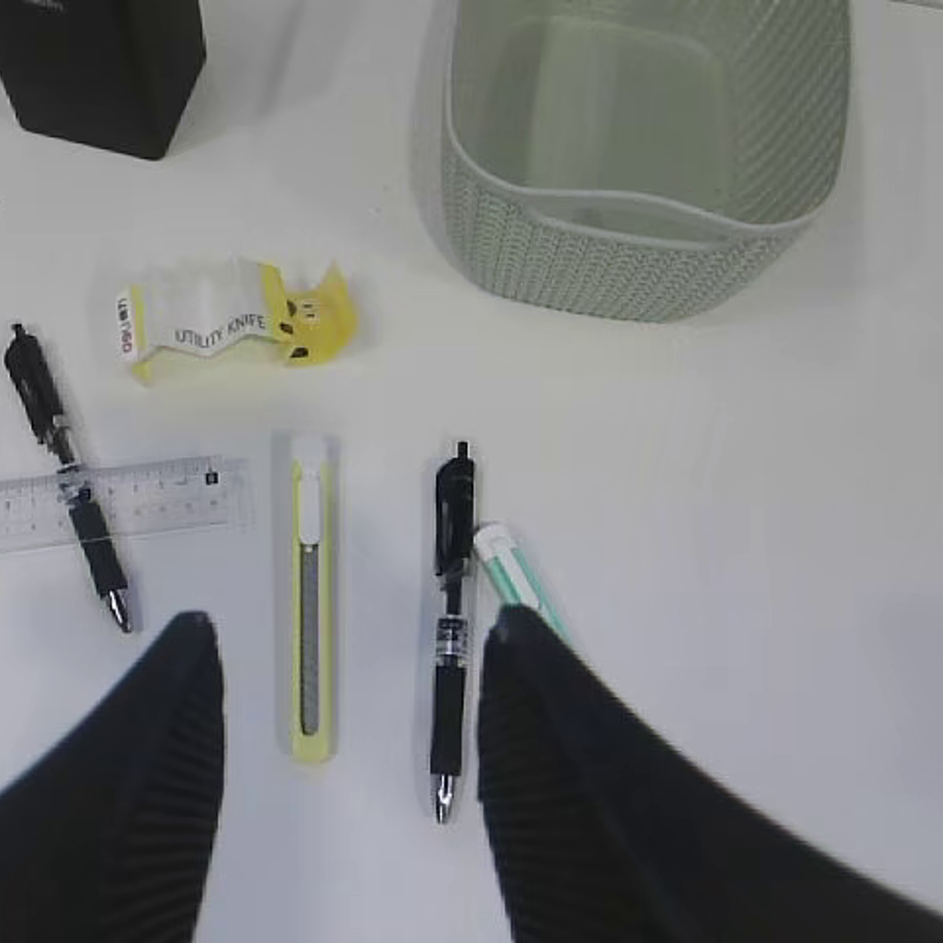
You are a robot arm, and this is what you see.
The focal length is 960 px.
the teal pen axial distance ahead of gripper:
21.6cm
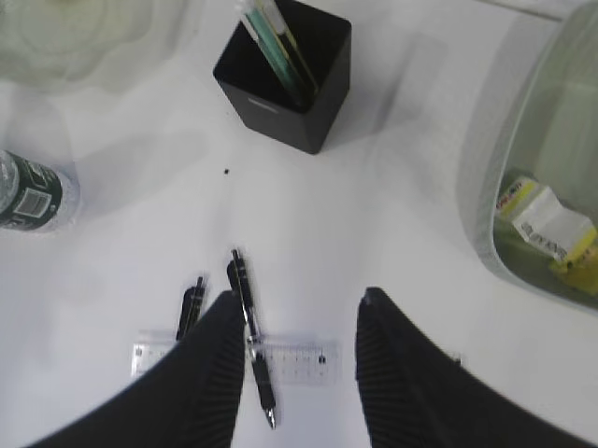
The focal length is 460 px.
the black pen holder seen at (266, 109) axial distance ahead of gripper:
22.3cm
